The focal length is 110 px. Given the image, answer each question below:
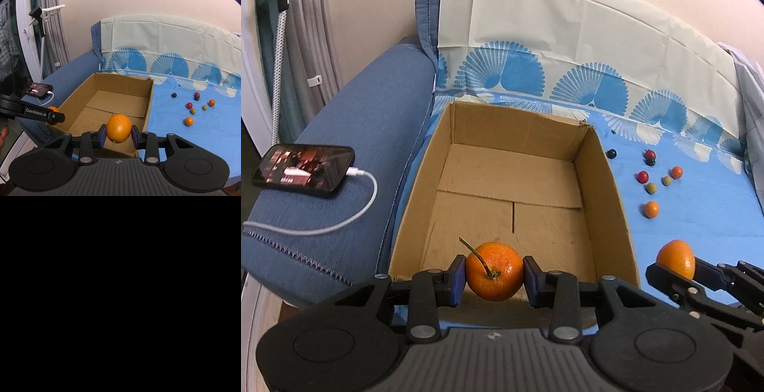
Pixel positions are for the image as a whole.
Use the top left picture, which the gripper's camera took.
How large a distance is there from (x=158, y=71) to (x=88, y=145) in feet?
2.419

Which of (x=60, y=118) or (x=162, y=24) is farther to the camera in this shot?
(x=162, y=24)

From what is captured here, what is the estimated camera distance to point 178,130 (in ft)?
1.292

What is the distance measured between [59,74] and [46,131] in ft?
1.006

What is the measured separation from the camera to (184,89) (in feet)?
1.944

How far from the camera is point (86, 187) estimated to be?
36 millimetres

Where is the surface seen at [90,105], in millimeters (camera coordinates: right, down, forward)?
(-132, 22, 499)

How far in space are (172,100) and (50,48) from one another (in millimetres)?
959

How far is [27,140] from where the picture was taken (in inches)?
32.75

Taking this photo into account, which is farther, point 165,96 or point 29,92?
point 165,96

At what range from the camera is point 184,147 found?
72mm

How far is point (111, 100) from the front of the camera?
52.4 centimetres

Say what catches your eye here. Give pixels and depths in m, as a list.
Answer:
- blue sheet [195, 135]: 0.357 m

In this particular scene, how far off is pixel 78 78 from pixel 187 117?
21.31 inches

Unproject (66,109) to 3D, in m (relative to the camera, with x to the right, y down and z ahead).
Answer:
(-0.192, 0.033, 0.384)

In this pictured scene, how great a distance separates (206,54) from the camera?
21.78 inches

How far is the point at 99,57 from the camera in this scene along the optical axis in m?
0.754

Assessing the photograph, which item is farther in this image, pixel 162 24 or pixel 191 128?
pixel 162 24
